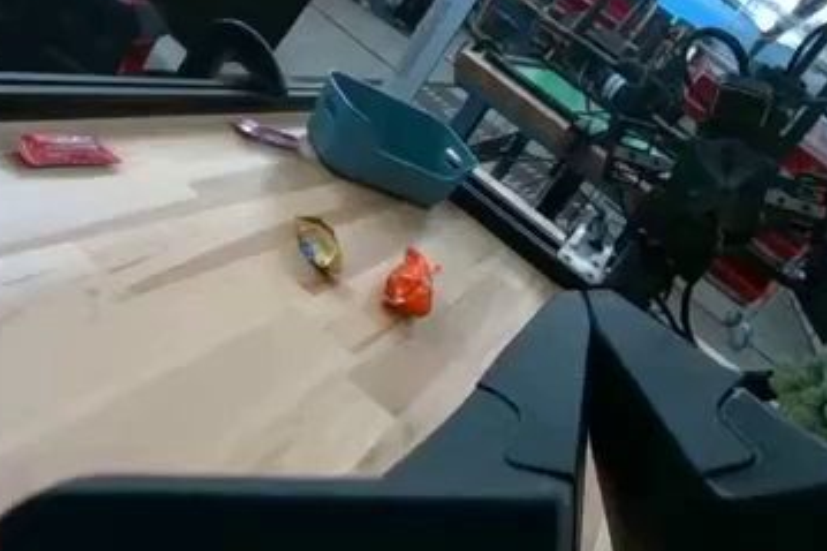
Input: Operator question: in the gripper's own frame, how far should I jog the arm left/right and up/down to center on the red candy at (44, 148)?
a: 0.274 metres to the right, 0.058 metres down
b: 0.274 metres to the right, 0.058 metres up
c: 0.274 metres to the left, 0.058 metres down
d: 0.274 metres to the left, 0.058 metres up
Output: c: 0.274 metres to the left, 0.058 metres down
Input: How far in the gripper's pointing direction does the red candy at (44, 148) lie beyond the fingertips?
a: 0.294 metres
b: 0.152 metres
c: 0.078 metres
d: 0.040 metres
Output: a: 0.294 metres
